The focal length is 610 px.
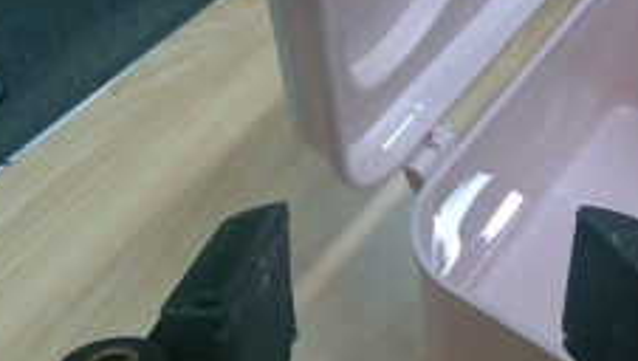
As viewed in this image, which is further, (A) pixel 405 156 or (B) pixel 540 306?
(B) pixel 540 306

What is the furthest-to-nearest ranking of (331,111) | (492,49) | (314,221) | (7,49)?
(7,49)
(314,221)
(492,49)
(331,111)

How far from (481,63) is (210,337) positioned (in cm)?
15.9

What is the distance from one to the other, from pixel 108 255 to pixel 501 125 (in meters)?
0.233

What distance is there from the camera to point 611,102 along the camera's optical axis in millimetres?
352

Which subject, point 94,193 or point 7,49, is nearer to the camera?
point 94,193

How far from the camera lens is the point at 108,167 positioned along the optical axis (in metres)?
0.385

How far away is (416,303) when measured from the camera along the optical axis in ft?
0.999

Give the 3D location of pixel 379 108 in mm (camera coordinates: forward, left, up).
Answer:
(182, -18, 21)

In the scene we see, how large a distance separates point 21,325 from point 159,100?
0.161 m

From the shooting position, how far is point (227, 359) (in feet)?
0.241

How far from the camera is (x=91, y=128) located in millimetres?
406

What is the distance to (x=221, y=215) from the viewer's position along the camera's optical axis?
35.3 cm

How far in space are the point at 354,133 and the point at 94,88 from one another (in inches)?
49.14

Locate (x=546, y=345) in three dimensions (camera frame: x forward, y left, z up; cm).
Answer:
(16.3, -6.4, -4.6)

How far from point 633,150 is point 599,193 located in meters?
0.037

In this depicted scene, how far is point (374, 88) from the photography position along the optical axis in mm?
177

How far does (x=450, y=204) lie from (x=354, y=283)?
0.116 m

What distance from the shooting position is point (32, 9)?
149.2 cm

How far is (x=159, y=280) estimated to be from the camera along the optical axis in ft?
1.098

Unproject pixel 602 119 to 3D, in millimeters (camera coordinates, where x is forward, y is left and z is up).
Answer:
(348, -166, 36)

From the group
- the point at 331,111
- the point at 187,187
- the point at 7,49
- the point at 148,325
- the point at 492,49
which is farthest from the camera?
the point at 7,49

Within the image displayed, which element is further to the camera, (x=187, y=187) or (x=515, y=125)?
(x=187, y=187)
